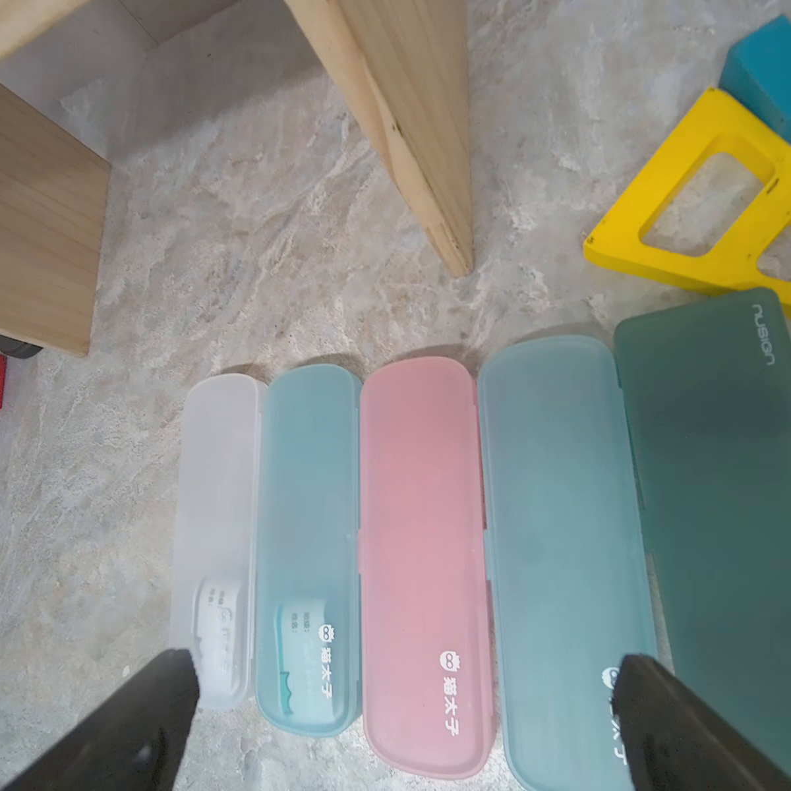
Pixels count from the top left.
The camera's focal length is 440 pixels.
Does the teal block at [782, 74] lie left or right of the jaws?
right
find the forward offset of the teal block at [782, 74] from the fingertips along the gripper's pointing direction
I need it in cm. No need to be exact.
roughly 20 cm
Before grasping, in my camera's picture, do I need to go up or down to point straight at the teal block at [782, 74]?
up
